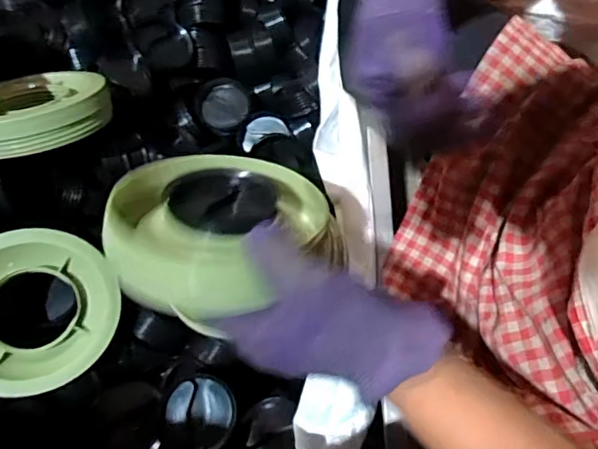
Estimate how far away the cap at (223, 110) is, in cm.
63.9
